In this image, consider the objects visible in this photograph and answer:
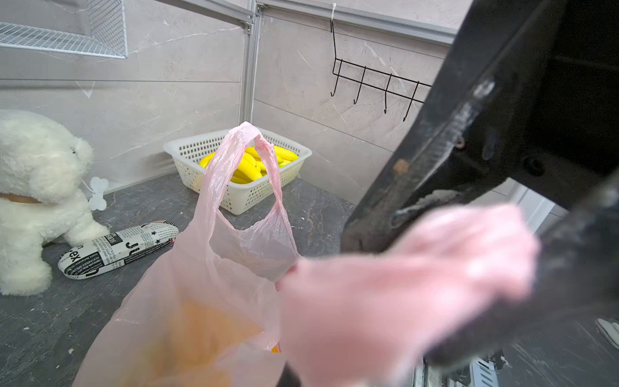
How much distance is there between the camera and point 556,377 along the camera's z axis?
40.2 cm

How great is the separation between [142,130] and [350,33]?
1.996 ft

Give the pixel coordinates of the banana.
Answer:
(201, 329)

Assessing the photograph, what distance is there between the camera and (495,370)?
0.391 meters

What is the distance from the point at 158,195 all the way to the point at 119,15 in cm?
34.4

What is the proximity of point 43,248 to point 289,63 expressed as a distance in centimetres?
71.6

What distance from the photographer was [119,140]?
0.564 m

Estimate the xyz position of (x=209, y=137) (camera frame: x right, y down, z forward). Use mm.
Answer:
(-291, -154, 686)

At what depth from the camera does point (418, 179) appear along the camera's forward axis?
0.060 m

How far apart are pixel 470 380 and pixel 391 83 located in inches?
24.97

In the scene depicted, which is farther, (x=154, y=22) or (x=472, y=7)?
(x=154, y=22)

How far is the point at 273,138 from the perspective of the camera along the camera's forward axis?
0.814 meters

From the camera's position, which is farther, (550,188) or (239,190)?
(239,190)

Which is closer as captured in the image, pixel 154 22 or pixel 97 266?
pixel 97 266

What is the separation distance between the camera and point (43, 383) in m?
0.280

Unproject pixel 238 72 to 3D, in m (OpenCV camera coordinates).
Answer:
(-0.244, -0.393, 0.806)

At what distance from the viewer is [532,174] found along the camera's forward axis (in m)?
0.085

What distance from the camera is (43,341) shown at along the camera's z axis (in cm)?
31.0
